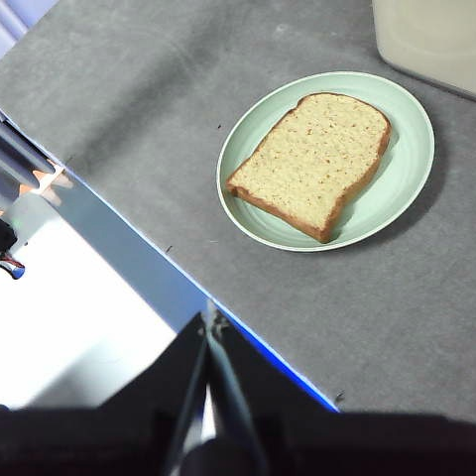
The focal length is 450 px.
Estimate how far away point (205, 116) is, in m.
0.533
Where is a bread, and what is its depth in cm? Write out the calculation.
Pixel: (314, 161)
Endpoints: (274, 215), (355, 98)
Size in pixels = √((355 − 274)² + (215 − 98)²) = 142 px
Physical size ≈ 14.1 cm
Depth = focal length × physical size / size in pixels = 450 × 14.1 / 142 = 44.7 cm
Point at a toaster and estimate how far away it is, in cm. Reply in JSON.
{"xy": [450, 39], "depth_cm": 36.3}
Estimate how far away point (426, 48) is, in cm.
38.9
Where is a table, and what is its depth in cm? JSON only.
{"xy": [132, 110], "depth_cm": 58.6}
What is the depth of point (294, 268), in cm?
40.6
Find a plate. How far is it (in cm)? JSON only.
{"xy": [402, 188], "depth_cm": 39.3}
